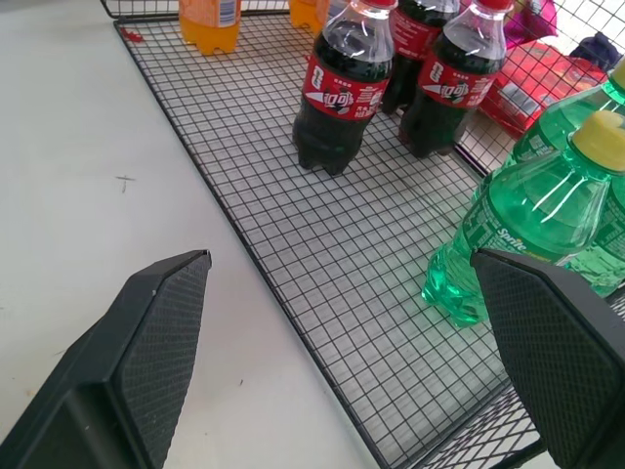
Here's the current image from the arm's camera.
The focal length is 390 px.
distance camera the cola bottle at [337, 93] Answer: approximately 27.5 centimetres
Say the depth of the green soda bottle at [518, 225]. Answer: approximately 20.4 centimetres
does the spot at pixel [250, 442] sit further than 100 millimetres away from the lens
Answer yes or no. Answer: yes
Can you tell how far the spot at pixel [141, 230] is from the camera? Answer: approximately 27.2 centimetres
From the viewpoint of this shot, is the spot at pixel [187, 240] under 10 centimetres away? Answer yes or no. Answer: no
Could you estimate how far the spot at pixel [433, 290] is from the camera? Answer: approximately 27.9 centimetres
